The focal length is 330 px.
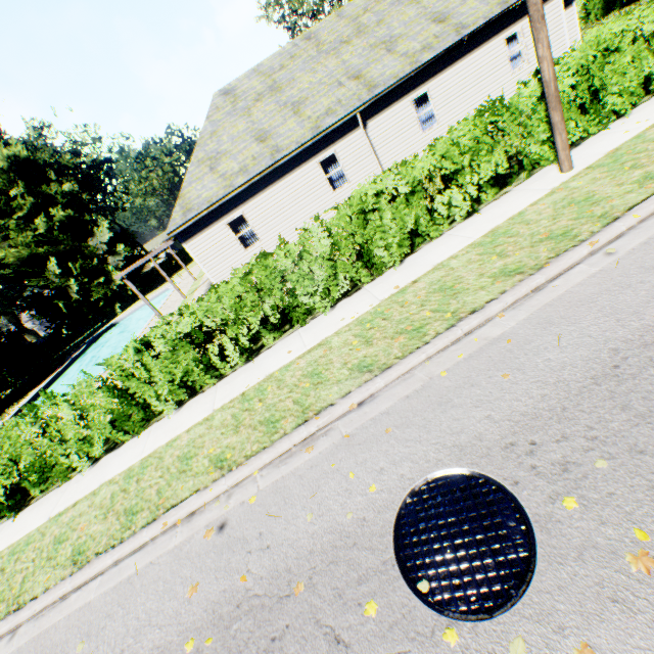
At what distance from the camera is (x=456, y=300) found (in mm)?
5168

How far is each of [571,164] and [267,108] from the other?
13940 millimetres

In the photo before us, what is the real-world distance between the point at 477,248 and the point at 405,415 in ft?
12.4

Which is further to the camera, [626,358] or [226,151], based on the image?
[226,151]

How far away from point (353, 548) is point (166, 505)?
3.30m

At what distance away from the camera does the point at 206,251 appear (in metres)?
15.2

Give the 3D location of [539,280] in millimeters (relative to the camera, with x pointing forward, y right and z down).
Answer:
(4570, 2964, -650)

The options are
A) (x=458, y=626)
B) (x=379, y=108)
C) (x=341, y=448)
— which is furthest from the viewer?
(x=379, y=108)

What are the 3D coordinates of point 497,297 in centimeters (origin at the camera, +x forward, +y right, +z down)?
(471, 245, -42)

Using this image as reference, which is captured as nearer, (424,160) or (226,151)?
(424,160)

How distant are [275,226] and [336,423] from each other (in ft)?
41.7

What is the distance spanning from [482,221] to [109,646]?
346 inches

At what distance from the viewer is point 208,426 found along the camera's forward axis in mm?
6137

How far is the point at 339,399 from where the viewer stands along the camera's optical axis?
4.77m

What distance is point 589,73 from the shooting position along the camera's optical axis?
7.29 m

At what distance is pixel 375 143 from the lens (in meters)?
15.1

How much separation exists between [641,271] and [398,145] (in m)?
13.9

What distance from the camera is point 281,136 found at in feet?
48.2

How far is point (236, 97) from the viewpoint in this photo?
1659 centimetres

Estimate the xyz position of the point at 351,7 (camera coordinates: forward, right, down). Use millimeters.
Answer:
(16906, 1242, -16510)

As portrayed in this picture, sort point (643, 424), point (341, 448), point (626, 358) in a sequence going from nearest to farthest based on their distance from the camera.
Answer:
point (643, 424) < point (626, 358) < point (341, 448)

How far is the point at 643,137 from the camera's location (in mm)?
6148

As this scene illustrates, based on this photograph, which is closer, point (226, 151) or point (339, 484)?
point (339, 484)
